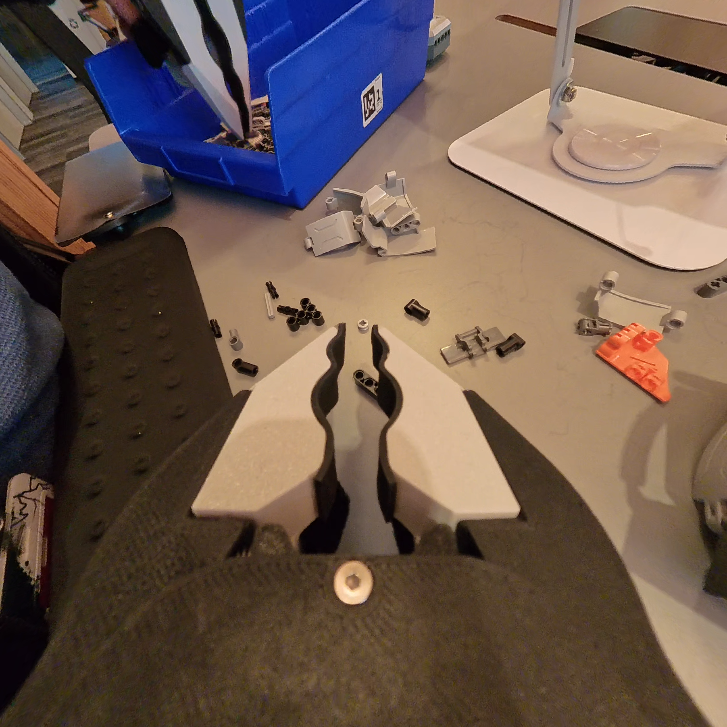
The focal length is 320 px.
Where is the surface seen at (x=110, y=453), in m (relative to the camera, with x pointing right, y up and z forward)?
(-0.138, -0.048, 0.174)

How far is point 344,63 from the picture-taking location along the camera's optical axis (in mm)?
255

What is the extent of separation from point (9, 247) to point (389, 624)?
0.365 metres

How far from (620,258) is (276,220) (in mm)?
267

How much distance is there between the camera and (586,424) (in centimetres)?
17.0

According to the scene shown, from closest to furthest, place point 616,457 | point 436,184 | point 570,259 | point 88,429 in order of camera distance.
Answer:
1. point 616,457
2. point 88,429
3. point 570,259
4. point 436,184

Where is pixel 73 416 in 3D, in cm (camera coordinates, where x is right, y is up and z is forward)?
(-17.2, -3.1, 18.9)

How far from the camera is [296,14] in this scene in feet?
1.321

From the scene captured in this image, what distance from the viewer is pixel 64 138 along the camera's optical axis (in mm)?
3003

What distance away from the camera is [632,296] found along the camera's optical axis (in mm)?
203

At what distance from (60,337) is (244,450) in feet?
0.742

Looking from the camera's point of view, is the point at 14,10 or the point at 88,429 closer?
the point at 88,429

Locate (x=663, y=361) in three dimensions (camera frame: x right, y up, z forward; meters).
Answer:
(0.160, 0.002, 0.177)

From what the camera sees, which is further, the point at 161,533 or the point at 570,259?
the point at 570,259

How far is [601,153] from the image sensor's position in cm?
25.7

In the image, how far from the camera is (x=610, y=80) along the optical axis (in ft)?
1.078

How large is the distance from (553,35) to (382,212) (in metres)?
0.402

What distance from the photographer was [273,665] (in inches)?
1.65

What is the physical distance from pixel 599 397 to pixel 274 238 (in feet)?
0.858

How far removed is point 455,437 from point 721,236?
0.265 meters

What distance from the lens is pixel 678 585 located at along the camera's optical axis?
13.4cm

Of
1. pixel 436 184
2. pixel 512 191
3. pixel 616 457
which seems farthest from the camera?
pixel 436 184

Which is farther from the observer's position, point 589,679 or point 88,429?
point 88,429
